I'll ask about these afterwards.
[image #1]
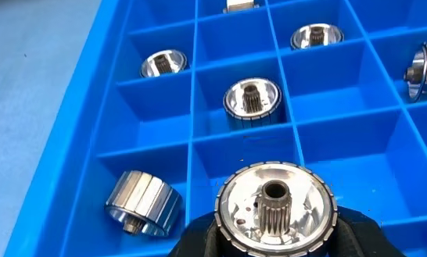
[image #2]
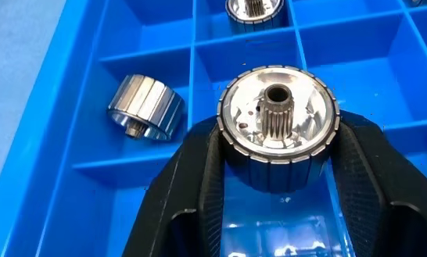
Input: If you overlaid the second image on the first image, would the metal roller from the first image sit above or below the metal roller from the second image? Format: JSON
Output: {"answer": "below"}
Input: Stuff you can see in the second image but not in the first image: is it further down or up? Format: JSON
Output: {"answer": "down"}
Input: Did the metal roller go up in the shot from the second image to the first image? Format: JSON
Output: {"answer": "no"}
